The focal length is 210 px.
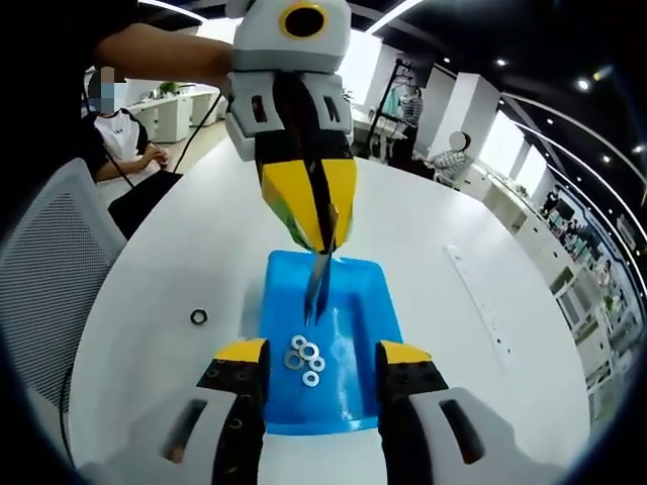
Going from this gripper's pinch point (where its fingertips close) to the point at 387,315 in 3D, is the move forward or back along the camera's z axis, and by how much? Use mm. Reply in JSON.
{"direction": "forward", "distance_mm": 70}

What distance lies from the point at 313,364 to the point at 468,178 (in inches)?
141.48

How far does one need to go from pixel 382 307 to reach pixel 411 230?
26.8 cm

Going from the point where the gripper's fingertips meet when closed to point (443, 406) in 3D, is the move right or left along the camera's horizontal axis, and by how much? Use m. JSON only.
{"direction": "right", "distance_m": 0.036}

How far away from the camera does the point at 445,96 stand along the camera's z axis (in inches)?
115.58

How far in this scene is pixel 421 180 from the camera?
748mm

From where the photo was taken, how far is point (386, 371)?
0.077 metres

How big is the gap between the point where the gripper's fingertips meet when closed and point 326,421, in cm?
9.2

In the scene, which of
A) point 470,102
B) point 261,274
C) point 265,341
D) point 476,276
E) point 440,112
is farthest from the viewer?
point 440,112

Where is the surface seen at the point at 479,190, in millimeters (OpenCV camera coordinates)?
(2207, -809, 2388)

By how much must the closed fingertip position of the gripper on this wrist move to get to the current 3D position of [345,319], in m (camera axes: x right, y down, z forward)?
(0.019, 0.020, 0.105)

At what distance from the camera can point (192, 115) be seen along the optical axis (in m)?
2.771

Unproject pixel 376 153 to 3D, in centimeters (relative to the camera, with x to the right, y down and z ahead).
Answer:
(56.7, -103.4, 214.0)

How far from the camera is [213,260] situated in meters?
0.245

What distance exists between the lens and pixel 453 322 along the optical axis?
0.859 ft

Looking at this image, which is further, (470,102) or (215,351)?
(470,102)

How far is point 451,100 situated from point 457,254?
14.362ft

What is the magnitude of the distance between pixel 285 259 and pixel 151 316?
6.55 inches

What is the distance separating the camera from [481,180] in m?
2.354

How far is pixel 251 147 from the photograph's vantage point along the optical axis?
0.101m

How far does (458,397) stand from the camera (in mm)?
49

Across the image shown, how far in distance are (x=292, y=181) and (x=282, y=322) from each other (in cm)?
15.9

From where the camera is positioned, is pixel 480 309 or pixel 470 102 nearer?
pixel 480 309

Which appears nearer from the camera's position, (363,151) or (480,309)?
(480,309)

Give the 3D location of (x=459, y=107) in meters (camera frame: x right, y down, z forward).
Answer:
(2.496, -2.590, 2.740)

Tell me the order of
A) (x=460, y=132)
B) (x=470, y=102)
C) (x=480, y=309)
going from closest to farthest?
(x=480, y=309) → (x=460, y=132) → (x=470, y=102)

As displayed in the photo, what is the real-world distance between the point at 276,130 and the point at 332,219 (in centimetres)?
5.7
